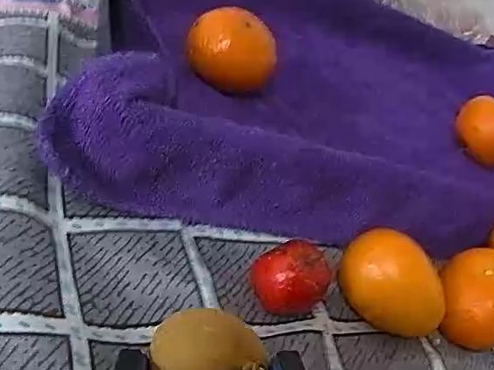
Q1. To drag the orange at (390, 283) away from the centre of the photo, which way should it be pulled, left or right?
A1. right

Q2. For someone opposite the camera, to bring the orange at (390, 283) closer to the red fruit at (292, 275), should I say move it to your right or left?
A2. right

Q3. Which side edge of the image is the purple towel at (360, 172) not close to, right or left?
A3. left

